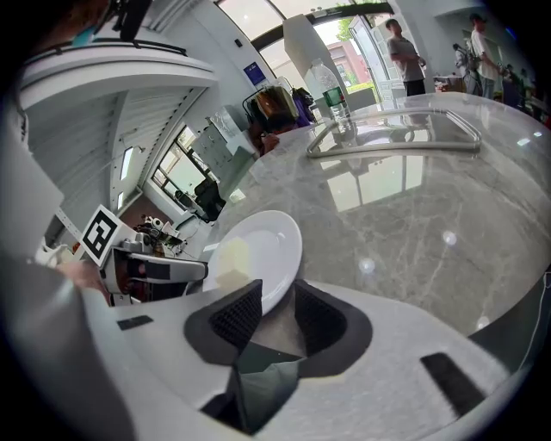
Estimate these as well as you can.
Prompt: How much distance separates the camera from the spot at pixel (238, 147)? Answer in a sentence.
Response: The spot at pixel (238, 147) sits 258 centimeters from the camera.

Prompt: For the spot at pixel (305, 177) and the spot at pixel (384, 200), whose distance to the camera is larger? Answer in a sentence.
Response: In terms of distance to the camera, between the spot at pixel (305, 177) and the spot at pixel (384, 200) the larger belongs to the spot at pixel (305, 177).

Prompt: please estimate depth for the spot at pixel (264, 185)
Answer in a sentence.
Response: From the lens, the spot at pixel (264, 185) is about 31 centimeters away.

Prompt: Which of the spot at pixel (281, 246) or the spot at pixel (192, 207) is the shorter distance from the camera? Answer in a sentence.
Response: Weighing the spot at pixel (281, 246) against the spot at pixel (192, 207) for camera distance, the nearer is the spot at pixel (281, 246).

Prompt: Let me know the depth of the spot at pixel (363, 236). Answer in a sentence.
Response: The estimated depth of the spot at pixel (363, 236) from the camera is 11 centimeters.

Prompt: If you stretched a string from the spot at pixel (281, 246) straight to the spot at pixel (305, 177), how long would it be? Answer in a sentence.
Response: From the spot at pixel (281, 246) to the spot at pixel (305, 177) it is 15 centimeters.

